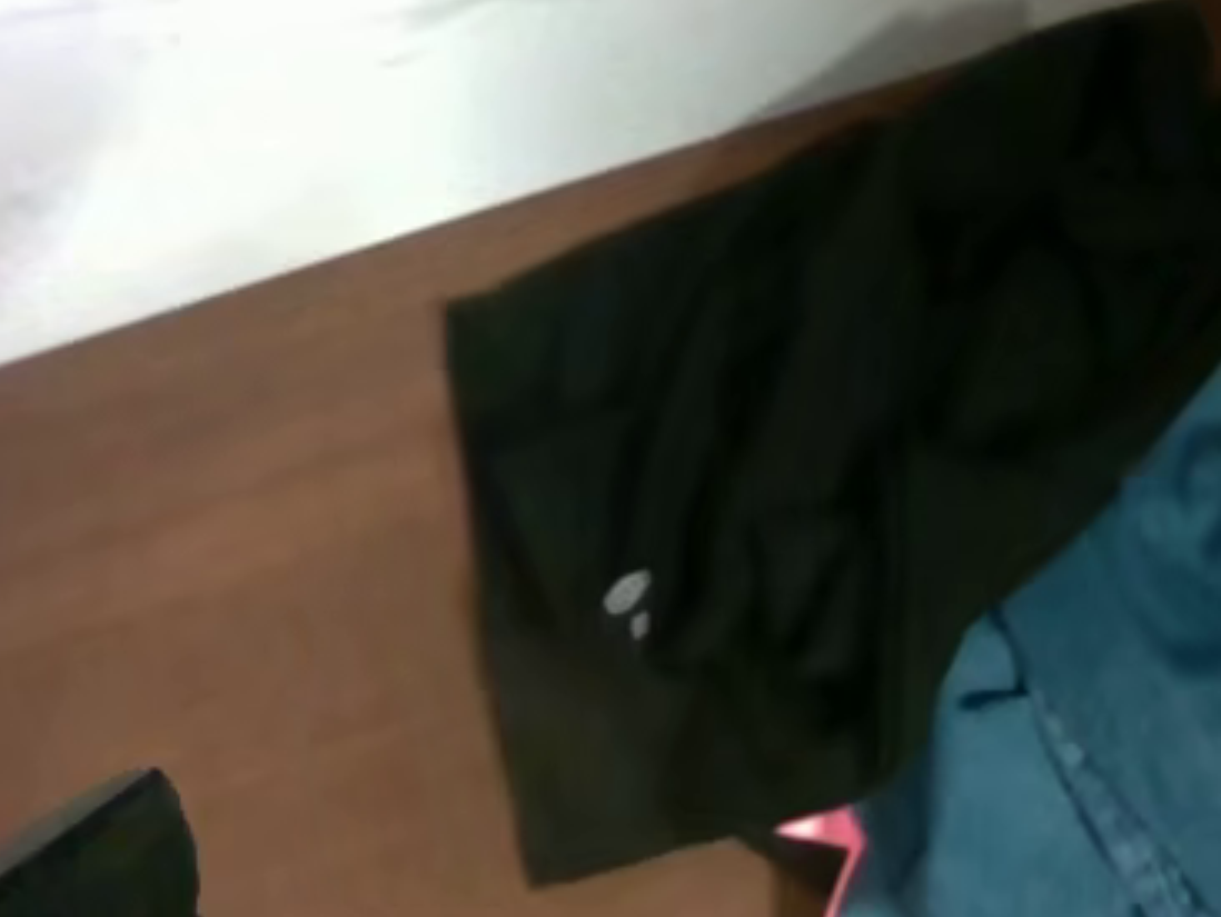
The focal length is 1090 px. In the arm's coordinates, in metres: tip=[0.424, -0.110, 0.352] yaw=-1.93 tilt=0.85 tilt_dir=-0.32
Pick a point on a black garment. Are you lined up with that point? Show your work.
Black garment: pixel (815, 398)
Spot straight below the gripper: (739, 895)
Error right in the image ≈ 0.029 m
Error up in the image ≈ 0.166 m
Image right, in the arm's axes = (cos(yaw), sin(yaw)) = (cos(-1.93), sin(-1.93)) = (-0.352, -0.936)
Image up, in the arm's axes = (-sin(yaw), cos(yaw)) = (0.936, -0.352)
Move = error right * image right + error up * image up = 0.029 * (-0.352, -0.936) + 0.166 * (0.936, -0.352) = (0.145, -0.086) m
Goal = tip + move = (0.424, -0.110) + (0.145, -0.086) = (0.569, -0.196) m
Distance to move = sqrt(0.145^2 + (-0.086)^2) = 0.169 m
Lined up (within 0.02 m)? 0.169 >= 0.02, so no
